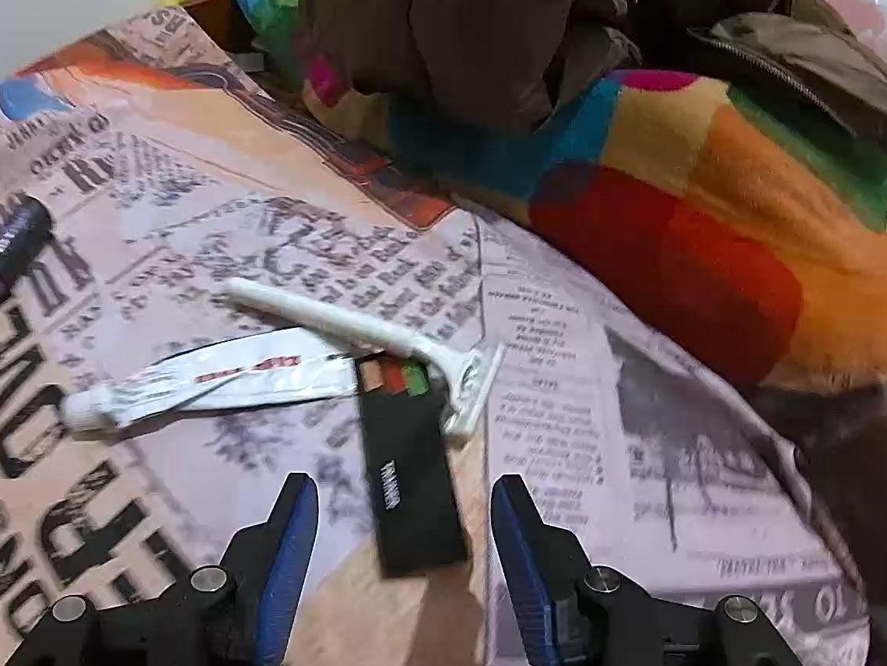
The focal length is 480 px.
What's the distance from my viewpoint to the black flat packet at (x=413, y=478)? 143 mm.
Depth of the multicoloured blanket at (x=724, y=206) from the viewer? 209 mm.
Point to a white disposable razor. (x=366, y=339)
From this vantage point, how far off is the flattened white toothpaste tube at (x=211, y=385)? 153 mm.
